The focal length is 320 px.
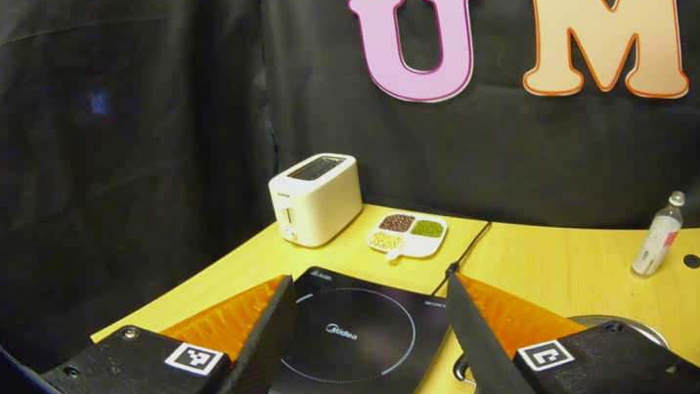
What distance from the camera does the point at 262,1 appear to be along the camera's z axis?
672mm

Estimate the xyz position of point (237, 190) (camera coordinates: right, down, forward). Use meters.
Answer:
(-0.297, -0.012, 0.787)

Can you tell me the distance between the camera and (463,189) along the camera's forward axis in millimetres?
647

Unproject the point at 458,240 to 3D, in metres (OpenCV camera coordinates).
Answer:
(0.220, 0.109, 0.616)

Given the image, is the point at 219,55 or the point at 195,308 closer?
the point at 195,308

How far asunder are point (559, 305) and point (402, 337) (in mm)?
257

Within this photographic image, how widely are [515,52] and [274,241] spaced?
0.67 m

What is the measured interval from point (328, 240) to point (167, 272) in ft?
1.32

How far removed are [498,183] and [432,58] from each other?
0.32 m

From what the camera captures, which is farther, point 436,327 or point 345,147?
point 345,147

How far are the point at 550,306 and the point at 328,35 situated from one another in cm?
75.5

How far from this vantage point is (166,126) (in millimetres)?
591

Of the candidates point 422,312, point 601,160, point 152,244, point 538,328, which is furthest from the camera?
point 152,244

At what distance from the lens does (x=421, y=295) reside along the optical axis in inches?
16.92

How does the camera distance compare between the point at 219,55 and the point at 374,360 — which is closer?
the point at 374,360

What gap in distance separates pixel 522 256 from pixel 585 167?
239 mm

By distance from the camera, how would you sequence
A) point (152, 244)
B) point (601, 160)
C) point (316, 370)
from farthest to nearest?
point (152, 244) > point (601, 160) > point (316, 370)

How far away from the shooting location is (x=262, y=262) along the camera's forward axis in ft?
2.08

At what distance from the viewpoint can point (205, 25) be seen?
1.948 feet

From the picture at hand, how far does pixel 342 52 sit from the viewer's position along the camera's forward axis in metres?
0.62

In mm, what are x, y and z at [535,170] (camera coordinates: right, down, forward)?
(370, -47, 547)

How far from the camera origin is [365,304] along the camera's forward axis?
0.43 metres

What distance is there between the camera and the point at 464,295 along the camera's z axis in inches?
5.06
